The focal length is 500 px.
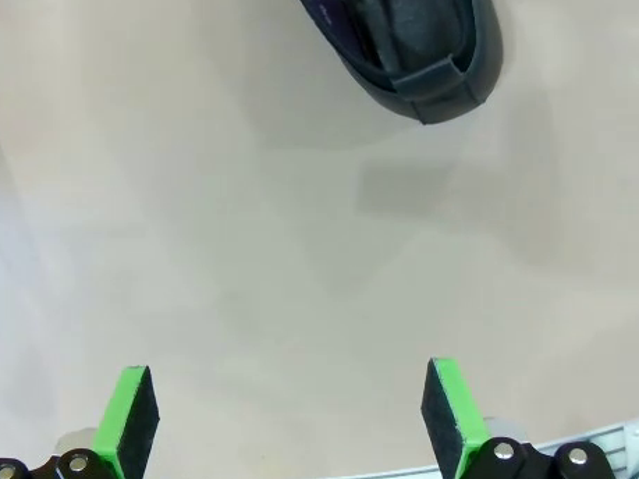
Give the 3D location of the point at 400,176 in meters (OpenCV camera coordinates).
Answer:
(0.047, -0.037, 0.291)

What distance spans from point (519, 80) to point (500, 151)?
1.62 inches

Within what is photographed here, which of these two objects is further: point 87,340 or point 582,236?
point 87,340

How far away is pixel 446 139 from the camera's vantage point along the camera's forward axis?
0.903 ft

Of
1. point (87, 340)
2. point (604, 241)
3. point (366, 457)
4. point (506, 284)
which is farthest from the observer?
point (87, 340)

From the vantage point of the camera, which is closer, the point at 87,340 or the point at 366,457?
the point at 366,457

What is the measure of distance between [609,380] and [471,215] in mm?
148

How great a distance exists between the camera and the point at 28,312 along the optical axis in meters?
0.449

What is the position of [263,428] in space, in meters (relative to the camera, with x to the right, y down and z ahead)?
(-0.044, 0.154, 0.391)

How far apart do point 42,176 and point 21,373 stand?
25.9 cm

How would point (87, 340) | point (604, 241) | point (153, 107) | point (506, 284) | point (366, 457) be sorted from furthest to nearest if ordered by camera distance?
point (87, 340) → point (366, 457) → point (153, 107) → point (506, 284) → point (604, 241)

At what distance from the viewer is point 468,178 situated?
27.8cm

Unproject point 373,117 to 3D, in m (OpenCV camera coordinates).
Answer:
(0.032, -0.070, 0.284)

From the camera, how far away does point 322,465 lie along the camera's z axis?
15.09 inches

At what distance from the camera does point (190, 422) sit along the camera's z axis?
417 mm

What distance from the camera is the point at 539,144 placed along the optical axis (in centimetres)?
25.9

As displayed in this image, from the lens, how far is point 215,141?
321 mm

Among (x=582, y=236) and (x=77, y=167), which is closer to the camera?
(x=582, y=236)

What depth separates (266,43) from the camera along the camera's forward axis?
28.9 centimetres

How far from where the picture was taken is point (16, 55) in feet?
1.156

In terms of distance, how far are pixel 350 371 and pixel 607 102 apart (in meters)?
0.239

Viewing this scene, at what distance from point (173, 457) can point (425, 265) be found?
1.035ft

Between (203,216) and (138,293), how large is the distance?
0.325ft
